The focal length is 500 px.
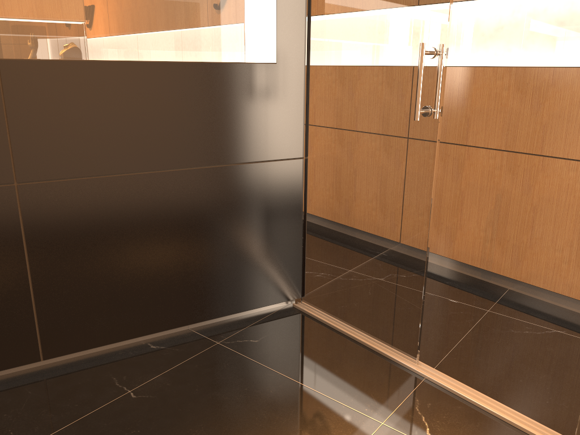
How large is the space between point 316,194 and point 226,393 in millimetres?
1172

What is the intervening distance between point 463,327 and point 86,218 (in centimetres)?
213

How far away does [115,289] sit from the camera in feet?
8.29

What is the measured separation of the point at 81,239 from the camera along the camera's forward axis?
2.38 meters

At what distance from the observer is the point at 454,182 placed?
353cm

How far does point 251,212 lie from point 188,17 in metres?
1.05

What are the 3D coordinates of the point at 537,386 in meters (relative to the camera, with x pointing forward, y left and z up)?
(2.37, -1.17, -0.80)

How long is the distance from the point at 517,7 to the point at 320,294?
2.08m

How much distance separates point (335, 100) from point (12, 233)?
65.3 inches

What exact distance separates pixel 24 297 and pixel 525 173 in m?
2.89

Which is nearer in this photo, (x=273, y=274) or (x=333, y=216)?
(x=333, y=216)

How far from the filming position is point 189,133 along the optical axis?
8.24ft

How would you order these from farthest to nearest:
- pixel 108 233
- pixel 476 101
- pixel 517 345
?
pixel 476 101
pixel 517 345
pixel 108 233

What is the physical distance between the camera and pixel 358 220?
8.64ft

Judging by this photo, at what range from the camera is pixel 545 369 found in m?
2.51

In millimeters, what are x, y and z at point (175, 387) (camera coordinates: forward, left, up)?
(2335, 531, -789)

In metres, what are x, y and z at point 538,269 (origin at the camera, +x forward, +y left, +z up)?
(3.18, -1.58, -0.33)

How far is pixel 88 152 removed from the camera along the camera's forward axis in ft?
7.54

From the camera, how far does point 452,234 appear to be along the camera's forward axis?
11.9 ft

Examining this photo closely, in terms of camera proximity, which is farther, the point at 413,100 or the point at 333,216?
the point at 333,216

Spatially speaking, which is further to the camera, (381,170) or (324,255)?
(324,255)

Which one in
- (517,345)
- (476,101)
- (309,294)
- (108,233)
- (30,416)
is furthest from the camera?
(476,101)

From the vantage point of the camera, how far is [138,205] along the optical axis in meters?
2.48
